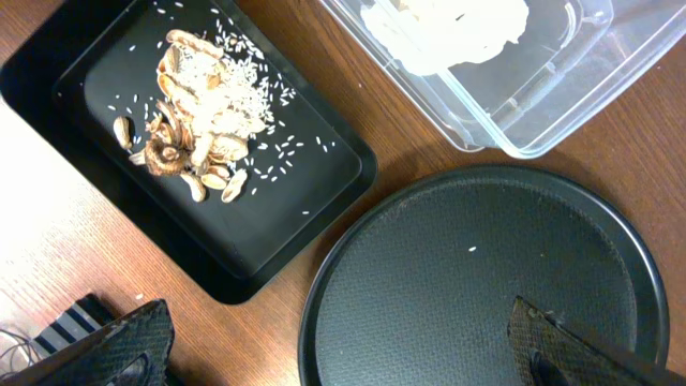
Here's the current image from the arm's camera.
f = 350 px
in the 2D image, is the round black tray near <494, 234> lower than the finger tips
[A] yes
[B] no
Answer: B
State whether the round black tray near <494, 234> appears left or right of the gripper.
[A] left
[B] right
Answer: B
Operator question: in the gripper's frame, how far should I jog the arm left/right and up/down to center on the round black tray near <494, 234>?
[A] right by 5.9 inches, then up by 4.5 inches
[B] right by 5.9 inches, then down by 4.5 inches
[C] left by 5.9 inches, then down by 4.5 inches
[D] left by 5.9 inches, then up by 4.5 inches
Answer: B
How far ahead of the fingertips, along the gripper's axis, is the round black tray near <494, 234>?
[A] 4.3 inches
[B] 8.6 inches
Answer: B
